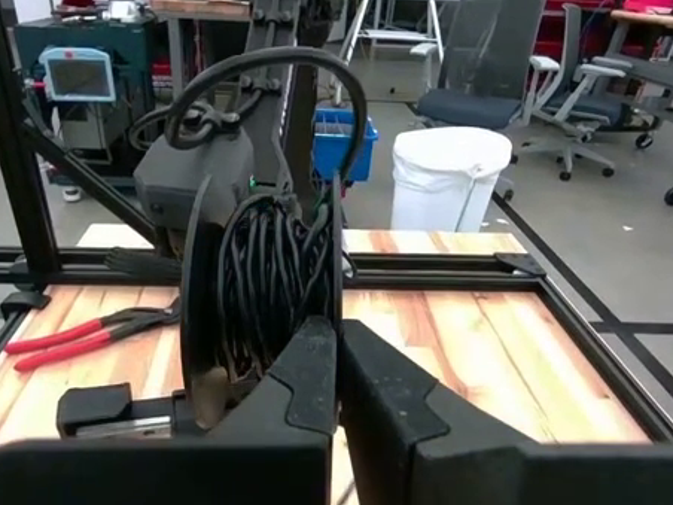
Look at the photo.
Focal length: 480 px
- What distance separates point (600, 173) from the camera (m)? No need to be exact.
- 3.56 m
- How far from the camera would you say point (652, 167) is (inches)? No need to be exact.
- 148 in
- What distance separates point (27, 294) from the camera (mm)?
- 621 mm
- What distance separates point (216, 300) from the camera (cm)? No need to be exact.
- 12 cm
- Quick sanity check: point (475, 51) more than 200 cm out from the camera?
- Yes
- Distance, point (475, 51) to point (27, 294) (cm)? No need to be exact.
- 289 cm
